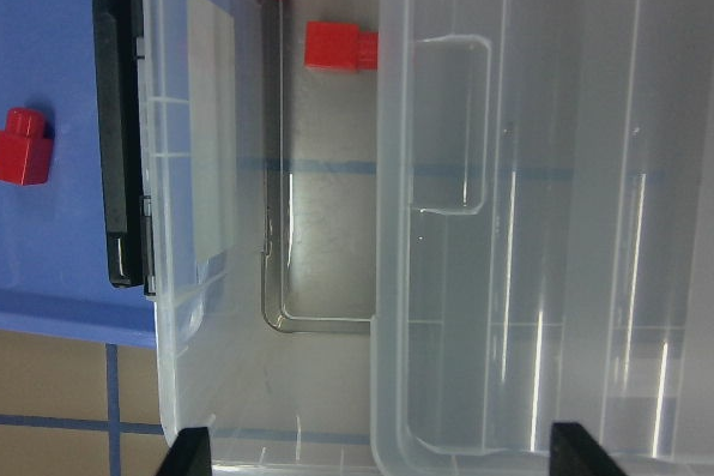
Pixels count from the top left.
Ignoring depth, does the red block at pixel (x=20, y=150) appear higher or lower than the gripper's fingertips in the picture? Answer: The red block at pixel (x=20, y=150) is higher in the picture.
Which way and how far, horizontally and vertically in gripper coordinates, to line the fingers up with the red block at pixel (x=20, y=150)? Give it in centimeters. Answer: Shift 25.6 cm to the left and 9.3 cm up.
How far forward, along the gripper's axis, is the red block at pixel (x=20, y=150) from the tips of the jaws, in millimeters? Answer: 279 mm.
